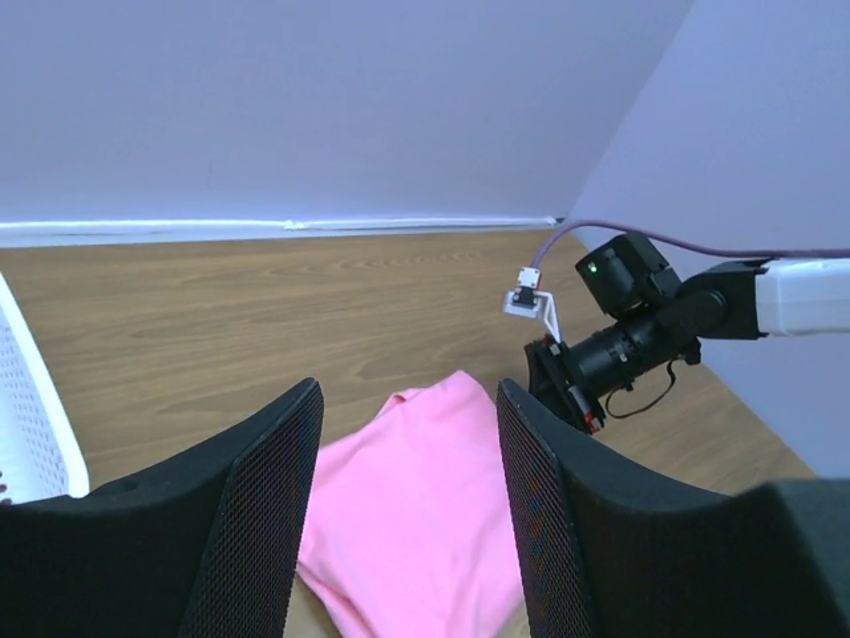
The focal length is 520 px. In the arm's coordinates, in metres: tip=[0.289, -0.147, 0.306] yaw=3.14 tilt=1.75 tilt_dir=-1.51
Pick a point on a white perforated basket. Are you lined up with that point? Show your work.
White perforated basket: at (43, 465)
Spot straight below the gripper: below the picture
Error right in the picture ~ -0.180 m
Error up in the picture ~ 0.102 m
Picture right, in the arm's axes = (cos(yaw), sin(yaw)) = (cos(3.14), sin(3.14)) = (-1.000, 0.002)
Picture up, in the arm's axes = (-sin(yaw), cos(yaw)) = (-0.002, -1.000)
Move = error right * picture right + error up * picture up = -0.180 * (-1.000, 0.002) + 0.102 * (-0.002, -1.000) = (0.180, -0.102) m
New position = tip + move = (0.289, -0.147) + (0.180, -0.102) = (0.469, -0.249) m
Length of the move = sqrt(0.180**2 + (-0.102)**2) = 0.207 m
Lined up (within 0.02 m)? 0.207 >= 0.02, so no
